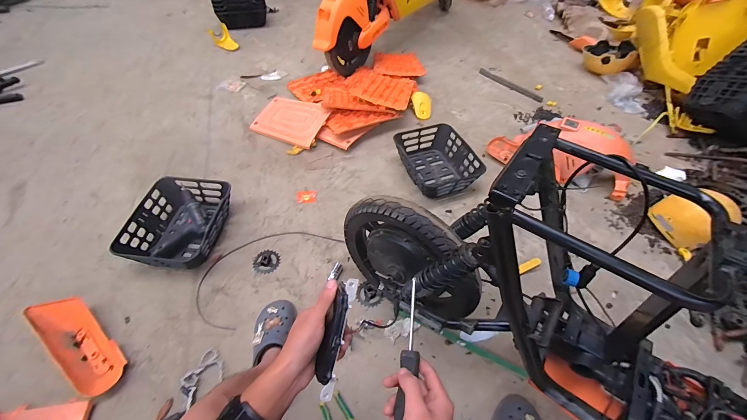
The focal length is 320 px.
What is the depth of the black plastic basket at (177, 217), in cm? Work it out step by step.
Edge pixels: (110, 251), (229, 183)
Actual span ≈ 46.0 cm
Span in the image = sqrt((229 - 110)^2 + (251 - 183)^2) = 137 px
Depth = focal length * actual span / span in the image = 320 * 46.0 / 137 = 107.4 cm
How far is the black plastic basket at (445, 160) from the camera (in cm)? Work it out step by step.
Edge pixels: (414, 129), (462, 191)
Actual span ≈ 32.3 cm
Span in the image = sqrt((462 - 414)^2 + (191 - 129)^2) = 78 px
Depth = focal length * actual span / span in the image = 320 * 32.3 / 78 = 132.5 cm
